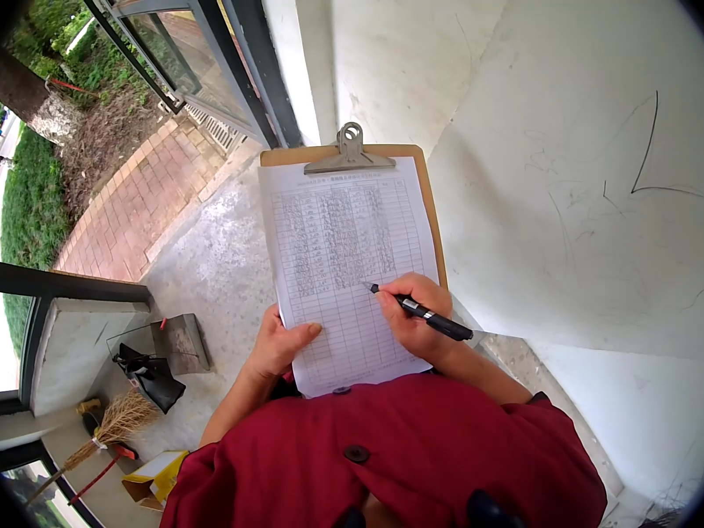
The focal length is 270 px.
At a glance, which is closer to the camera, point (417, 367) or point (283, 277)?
point (283, 277)

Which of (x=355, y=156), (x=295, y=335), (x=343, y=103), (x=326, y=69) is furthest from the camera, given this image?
(x=343, y=103)

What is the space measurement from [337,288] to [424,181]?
192 mm

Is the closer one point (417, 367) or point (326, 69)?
point (417, 367)

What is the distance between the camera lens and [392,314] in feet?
0.922

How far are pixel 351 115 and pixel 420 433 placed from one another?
1.230 meters

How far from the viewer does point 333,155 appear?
0.324 m

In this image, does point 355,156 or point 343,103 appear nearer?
point 355,156

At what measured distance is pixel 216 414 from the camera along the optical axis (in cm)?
29.8

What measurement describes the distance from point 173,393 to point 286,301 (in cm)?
119.9

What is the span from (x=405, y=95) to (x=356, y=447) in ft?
2.853

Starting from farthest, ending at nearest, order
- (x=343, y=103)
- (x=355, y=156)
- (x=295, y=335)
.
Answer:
1. (x=343, y=103)
2. (x=355, y=156)
3. (x=295, y=335)

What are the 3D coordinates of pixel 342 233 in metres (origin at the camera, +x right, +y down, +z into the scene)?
(-0.012, -0.037, 0.330)

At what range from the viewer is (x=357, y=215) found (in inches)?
13.20

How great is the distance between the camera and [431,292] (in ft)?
0.889

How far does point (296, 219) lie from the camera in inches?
12.50

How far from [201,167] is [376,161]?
8.999ft

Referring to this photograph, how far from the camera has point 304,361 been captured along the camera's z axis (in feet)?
1.027

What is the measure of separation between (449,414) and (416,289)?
131 mm

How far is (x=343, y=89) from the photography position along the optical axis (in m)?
0.954

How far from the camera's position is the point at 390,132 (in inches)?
38.82

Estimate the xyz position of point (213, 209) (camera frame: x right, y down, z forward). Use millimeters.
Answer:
(-874, -339, 1529)

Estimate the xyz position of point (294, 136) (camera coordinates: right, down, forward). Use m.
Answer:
(-0.346, -0.763, 1.472)
